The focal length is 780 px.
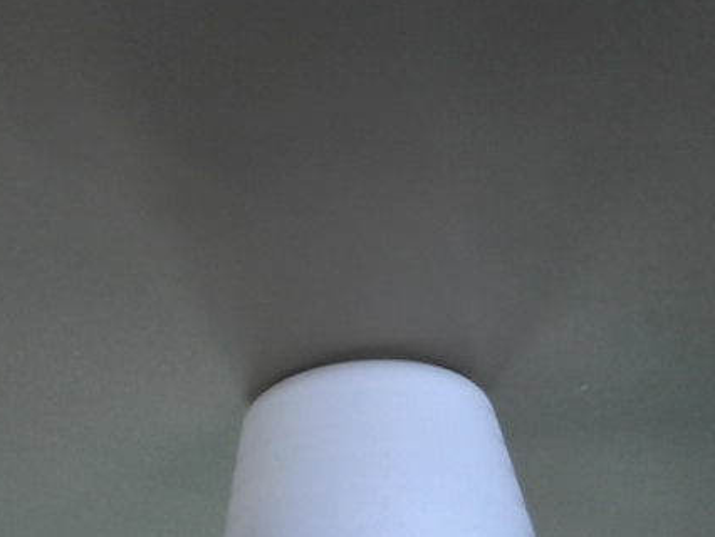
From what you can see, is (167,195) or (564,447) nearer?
(167,195)

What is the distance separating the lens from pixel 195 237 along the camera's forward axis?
0.419 ft

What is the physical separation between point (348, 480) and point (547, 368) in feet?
0.183

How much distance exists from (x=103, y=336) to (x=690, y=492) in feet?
0.658

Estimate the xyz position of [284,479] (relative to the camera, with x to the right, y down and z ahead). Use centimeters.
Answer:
(-1.4, 4.1, 15.4)

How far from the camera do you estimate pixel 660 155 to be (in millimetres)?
118

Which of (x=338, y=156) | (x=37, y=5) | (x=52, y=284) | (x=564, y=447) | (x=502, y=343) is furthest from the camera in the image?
(x=564, y=447)

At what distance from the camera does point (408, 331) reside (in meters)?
0.159

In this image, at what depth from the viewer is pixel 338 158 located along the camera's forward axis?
11.4 centimetres

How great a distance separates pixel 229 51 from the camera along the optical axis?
0.096m

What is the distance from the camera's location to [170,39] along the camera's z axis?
0.094 metres

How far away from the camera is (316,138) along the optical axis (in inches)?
4.33

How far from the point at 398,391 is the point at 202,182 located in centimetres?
6.4

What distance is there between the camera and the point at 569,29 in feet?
0.317

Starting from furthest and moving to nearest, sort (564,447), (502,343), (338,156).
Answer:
(564,447), (502,343), (338,156)

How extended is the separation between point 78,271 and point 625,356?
0.116m

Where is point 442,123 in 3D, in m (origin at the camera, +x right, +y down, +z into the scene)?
(0.012, -0.020, 0.109)

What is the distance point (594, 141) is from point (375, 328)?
2.39 inches

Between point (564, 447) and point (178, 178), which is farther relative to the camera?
point (564, 447)

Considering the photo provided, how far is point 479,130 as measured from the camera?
110 millimetres

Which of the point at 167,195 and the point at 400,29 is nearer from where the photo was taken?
the point at 400,29

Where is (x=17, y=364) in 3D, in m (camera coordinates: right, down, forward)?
(-0.071, 0.020, 0.162)
